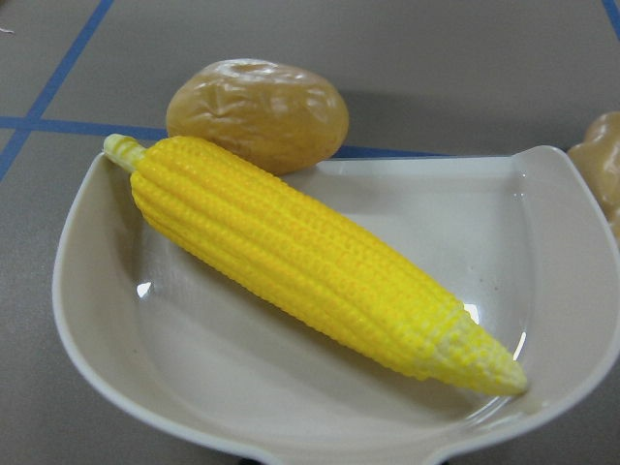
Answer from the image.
breadth of the corn: 4.6 cm
the corn overall length: 21.6 cm
camera range to the corn: 18.4 cm
